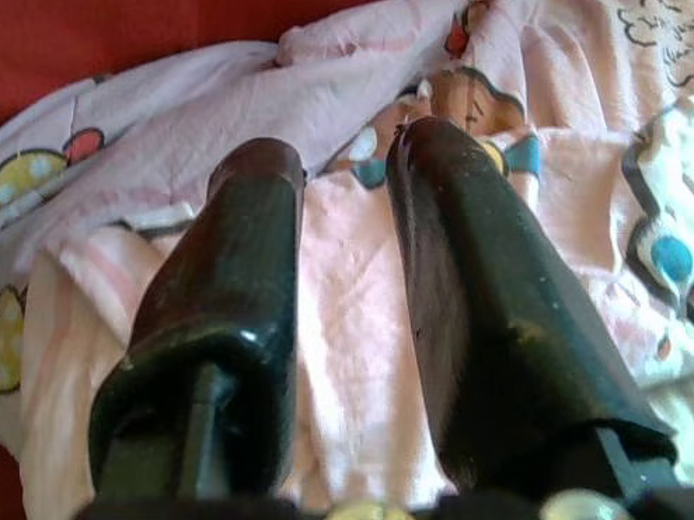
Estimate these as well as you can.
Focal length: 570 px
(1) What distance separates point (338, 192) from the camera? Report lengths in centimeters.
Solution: 38.0 cm from the camera.
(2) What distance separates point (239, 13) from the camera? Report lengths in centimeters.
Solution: 46.1 cm from the camera.
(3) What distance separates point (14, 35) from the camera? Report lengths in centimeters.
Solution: 35.0 cm from the camera.
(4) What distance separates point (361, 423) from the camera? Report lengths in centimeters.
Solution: 29.0 cm from the camera.
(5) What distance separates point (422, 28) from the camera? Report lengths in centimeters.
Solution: 52.1 cm from the camera.
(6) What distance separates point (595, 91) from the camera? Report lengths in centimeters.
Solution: 48.8 cm from the camera.
